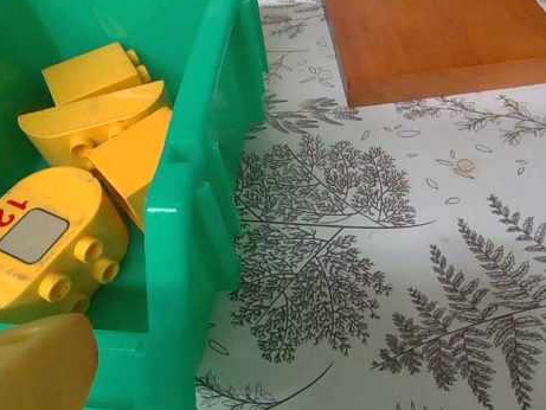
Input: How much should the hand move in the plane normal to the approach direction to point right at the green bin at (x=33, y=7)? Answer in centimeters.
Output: 13.7 centimeters left / 4.4 centimeters up.
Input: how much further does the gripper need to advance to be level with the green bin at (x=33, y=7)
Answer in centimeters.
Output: Around 16.1 centimeters.
